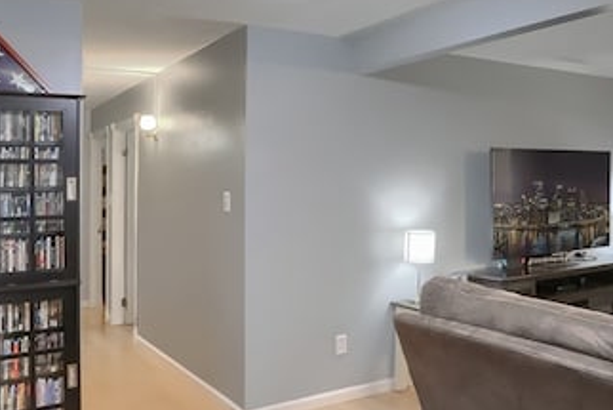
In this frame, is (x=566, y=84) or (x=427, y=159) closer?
(x=427, y=159)

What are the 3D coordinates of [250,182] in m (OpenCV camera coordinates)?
(-0.32, -0.13, 3.64)

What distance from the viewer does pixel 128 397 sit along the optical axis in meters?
4.12

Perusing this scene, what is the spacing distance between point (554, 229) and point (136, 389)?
130 inches

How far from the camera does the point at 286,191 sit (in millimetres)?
3770

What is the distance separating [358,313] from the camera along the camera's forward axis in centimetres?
409

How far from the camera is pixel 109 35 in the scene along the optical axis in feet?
12.6

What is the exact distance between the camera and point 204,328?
13.7 ft

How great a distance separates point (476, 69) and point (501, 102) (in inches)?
13.9

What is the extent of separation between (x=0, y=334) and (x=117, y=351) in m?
2.44

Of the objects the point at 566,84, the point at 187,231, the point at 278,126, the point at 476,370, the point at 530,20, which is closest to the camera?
the point at 476,370

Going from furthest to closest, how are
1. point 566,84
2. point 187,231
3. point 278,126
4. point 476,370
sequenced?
point 566,84 > point 187,231 > point 278,126 > point 476,370

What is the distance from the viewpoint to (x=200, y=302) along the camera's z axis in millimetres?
4228

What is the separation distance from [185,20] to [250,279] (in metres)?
1.51

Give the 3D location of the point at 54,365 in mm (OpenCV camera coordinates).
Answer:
(-1166, 739, 2987)

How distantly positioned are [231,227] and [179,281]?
98 centimetres

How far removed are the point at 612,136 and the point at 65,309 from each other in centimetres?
484

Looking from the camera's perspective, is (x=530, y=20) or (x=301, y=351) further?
(x=301, y=351)

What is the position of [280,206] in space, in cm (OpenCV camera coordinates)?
(-15, 1, 375)

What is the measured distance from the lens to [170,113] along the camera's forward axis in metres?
4.75

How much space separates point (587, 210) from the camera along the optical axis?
5.11m

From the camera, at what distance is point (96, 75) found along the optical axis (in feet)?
16.9

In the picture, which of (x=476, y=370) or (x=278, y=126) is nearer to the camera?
(x=476, y=370)
